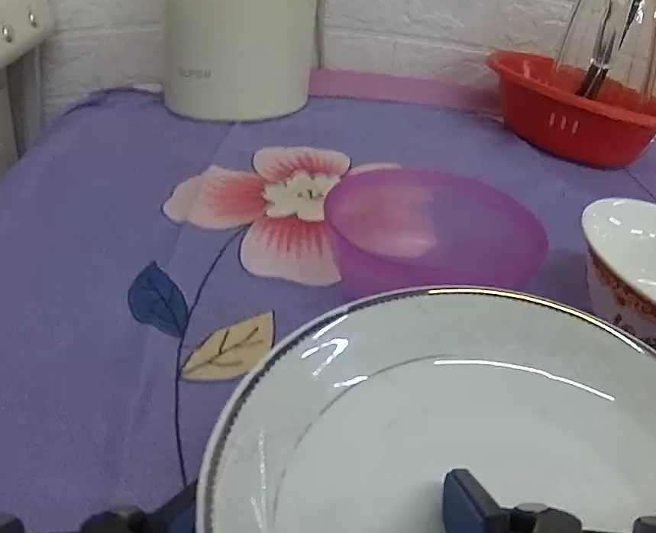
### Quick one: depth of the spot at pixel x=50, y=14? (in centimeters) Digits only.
48

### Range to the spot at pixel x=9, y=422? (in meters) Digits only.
0.18

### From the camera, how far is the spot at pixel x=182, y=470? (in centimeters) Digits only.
18

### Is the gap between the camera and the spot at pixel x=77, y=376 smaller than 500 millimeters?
Yes

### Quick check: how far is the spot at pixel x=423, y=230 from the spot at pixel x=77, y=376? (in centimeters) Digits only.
18

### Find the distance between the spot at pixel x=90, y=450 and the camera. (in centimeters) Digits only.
18

